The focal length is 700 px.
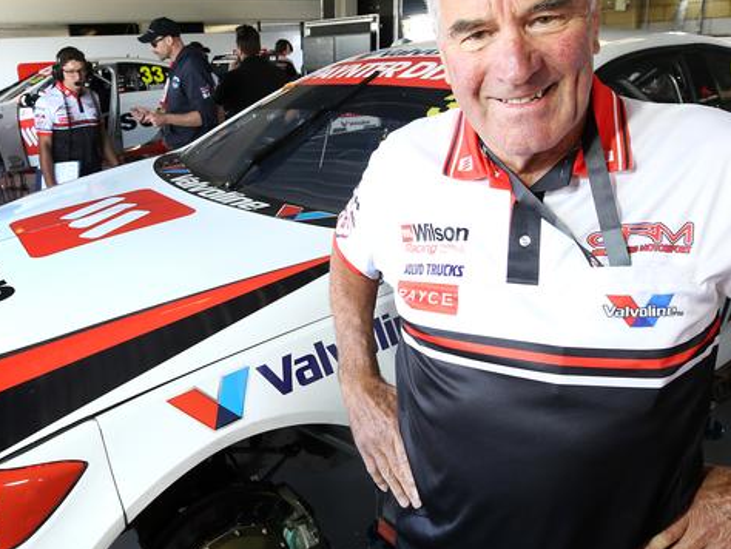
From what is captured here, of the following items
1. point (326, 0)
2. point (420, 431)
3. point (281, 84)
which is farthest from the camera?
point (326, 0)

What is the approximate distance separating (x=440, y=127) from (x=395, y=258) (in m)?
0.22

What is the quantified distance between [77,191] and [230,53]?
1143 cm

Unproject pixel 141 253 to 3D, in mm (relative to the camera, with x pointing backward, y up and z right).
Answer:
(-1610, 49, -525)

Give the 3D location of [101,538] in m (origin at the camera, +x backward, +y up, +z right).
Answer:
(-1.17, -0.45, -0.45)

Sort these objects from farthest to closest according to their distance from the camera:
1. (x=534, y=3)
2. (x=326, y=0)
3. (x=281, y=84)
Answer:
(x=326, y=0) → (x=281, y=84) → (x=534, y=3)

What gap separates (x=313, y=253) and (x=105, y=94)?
6992 millimetres

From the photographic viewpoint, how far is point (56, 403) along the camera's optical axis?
3.91 feet

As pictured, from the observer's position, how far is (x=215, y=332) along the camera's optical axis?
134cm

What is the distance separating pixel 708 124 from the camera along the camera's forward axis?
873 millimetres

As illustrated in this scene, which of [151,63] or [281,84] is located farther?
[151,63]

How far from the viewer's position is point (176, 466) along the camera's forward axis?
4.05 ft

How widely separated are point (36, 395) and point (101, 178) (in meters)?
1.42

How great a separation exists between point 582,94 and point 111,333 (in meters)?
0.94

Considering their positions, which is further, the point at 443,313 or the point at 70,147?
the point at 70,147

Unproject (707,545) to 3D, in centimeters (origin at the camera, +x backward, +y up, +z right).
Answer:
(-92, -35, 44)

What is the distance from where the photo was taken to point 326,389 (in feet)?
4.74

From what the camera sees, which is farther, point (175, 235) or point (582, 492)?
point (175, 235)

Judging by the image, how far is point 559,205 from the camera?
2.92 ft

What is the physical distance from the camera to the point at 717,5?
42.5 ft

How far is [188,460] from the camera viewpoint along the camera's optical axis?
1251 mm

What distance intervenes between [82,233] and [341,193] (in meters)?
0.69

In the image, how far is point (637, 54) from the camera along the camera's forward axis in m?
2.11
